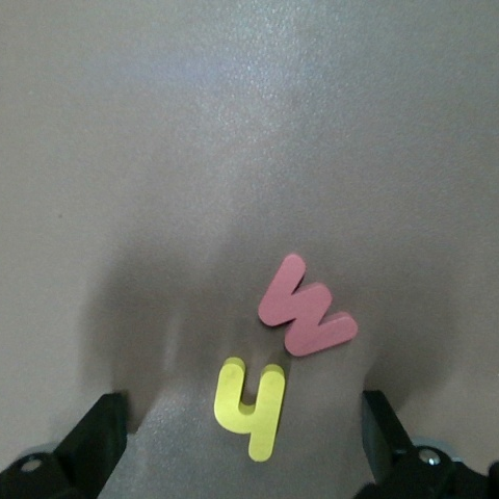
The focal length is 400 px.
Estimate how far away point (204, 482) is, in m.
0.151
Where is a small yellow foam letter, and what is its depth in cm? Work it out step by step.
Location: (258, 420)
Edges: (215, 403), (279, 415)
Size in pixels = sqrt((279 - 215)^2 + (415 - 403)^2) = 65 px
Actual size ≈ 2.3 cm
Depth = focal length * actual size / size in pixels = 400 * 2.3 / 65 = 14.2 cm
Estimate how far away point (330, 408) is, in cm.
14.8
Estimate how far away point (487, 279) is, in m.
0.143
